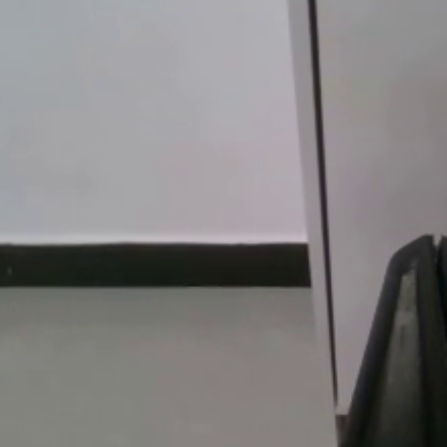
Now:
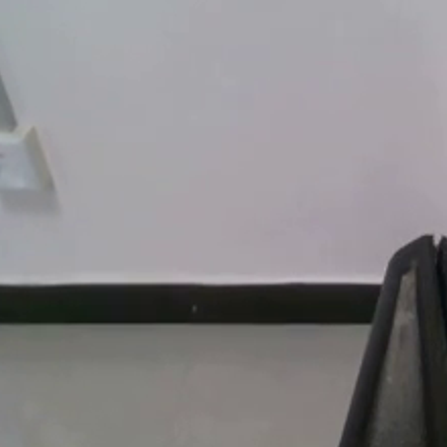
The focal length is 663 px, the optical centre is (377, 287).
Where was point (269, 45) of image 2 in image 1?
out of view
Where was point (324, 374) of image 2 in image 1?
[146, 352]
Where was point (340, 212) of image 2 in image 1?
[145, 159]
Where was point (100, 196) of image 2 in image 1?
out of view
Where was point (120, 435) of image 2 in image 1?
out of view
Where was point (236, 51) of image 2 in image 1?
out of view
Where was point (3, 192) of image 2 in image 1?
out of view
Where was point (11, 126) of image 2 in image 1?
out of view
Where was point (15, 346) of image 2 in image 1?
out of view
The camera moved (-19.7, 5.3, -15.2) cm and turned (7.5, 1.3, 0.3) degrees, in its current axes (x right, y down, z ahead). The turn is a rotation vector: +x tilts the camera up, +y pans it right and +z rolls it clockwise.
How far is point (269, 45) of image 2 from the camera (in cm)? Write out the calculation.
Match in image 1: out of view, so can't triangulate
Estimated depth ≈ 67.9 cm
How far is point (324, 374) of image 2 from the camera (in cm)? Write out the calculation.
Match in image 1: (146, 352)
Lens distortion: small
With the camera's turn undone = (146, 352) rotated by (-7.5, -1.3, -0.3) degrees = (124, 444)
Parallax in x = 124 - 324 = -200 px
Pixels from centre = 124 - 377 = -253 px
Depth = (focal length * move right - pixels from centre * move ahead) / parallax = (663 * (-19.7) - (-253) * (-15.2)) / (-200) = (-13061.1 - 3845.6) / (-200) = -16906.7 / (-200) = 84.5 cm
